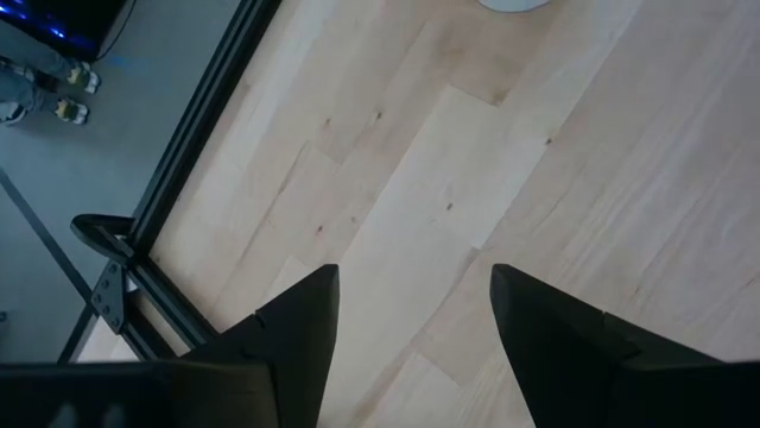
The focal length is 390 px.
gripper to the black frame rail near x=120, y=237: go left or go right? -> Left
How far forward is the black frame rail near x=120, y=237, measured from the fingertips along where the gripper points? -> 29.4 centimetres
